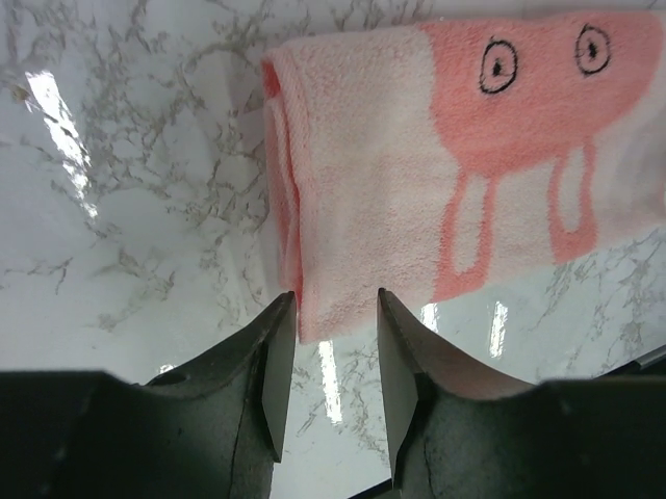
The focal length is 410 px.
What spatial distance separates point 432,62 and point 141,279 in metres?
0.14

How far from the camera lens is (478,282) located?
0.685 ft

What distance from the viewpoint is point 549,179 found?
0.681 ft

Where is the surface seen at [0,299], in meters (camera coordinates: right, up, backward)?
(-0.126, -0.018, -0.150)

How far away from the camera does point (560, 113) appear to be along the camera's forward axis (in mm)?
183

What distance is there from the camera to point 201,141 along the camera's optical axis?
0.504ft

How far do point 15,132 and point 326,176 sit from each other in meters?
0.10

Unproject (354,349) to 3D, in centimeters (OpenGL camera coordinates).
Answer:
(0.9, -5.6, -23.3)

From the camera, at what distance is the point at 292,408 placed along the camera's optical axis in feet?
0.77

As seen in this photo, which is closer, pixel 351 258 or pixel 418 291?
pixel 351 258

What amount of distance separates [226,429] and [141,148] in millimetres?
120

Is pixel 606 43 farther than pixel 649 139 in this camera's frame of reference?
No

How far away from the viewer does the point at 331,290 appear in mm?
171

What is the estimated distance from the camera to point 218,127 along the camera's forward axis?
6.05 inches

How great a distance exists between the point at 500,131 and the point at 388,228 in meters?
0.06

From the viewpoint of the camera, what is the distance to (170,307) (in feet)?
0.58

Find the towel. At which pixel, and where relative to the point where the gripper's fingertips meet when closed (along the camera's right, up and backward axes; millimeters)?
(416, 177), offset (34, 50, -23)

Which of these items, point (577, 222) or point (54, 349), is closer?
point (54, 349)
